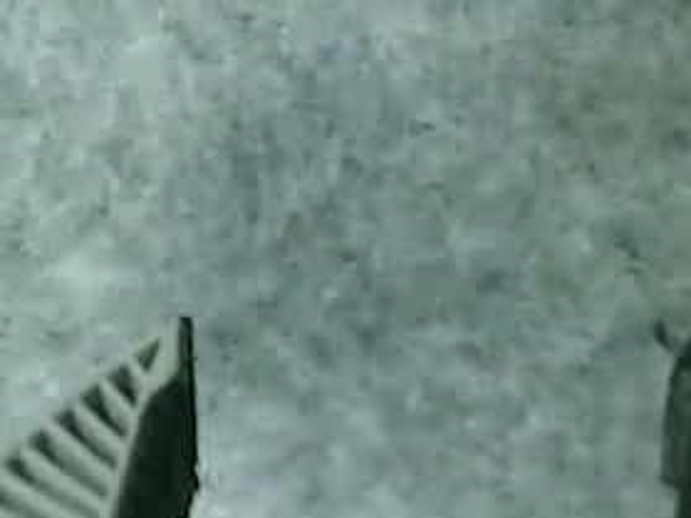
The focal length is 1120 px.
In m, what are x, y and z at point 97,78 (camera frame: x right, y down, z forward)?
(-0.031, -0.022, 0.137)

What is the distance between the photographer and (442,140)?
0.140 metres

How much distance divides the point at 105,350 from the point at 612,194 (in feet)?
0.220

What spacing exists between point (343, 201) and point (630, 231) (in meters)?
0.036

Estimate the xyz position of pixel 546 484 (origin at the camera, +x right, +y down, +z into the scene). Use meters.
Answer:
(0.026, 0.029, 0.148)

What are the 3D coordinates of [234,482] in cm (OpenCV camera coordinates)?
(-1.4, 2.8, 14.6)

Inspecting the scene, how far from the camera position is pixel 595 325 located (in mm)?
145

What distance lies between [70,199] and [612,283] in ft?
0.227

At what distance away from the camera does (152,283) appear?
141 millimetres

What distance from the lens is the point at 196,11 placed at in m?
0.136

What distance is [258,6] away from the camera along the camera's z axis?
13.6 cm

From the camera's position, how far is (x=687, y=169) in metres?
0.142

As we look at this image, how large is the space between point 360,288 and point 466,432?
23 millimetres

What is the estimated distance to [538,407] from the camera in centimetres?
14.6

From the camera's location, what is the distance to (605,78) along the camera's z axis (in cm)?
13.9

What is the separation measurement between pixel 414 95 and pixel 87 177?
4.2 centimetres

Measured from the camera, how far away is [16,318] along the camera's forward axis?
141 mm

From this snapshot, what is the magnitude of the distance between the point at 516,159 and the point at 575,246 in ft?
0.044
